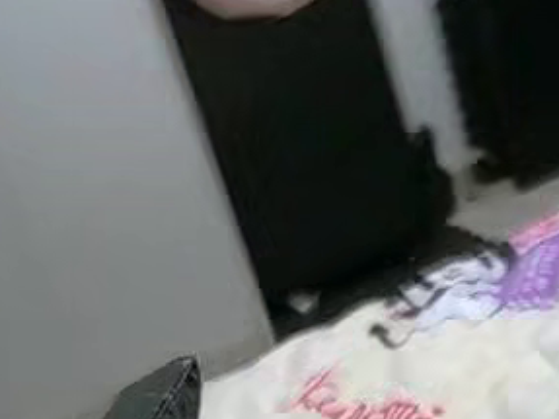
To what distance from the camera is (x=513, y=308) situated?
0.64 meters

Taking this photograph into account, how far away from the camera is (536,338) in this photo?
58.7 cm

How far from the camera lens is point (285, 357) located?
29.11 inches

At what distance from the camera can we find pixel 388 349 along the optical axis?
0.67 meters

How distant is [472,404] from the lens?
541 millimetres
